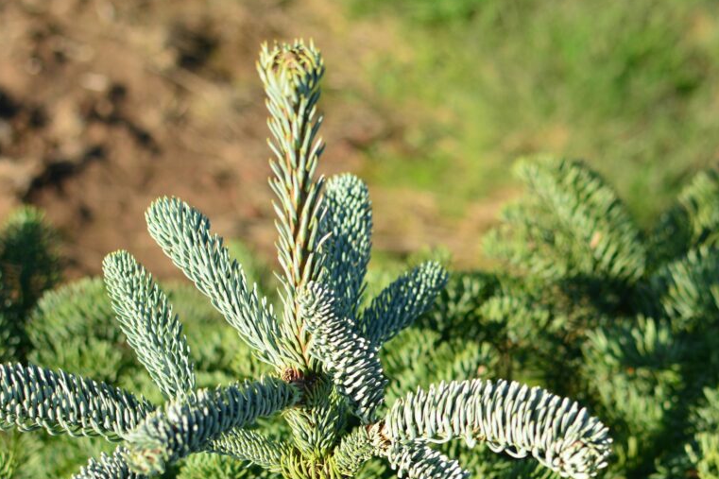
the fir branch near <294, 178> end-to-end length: 11 centimeters
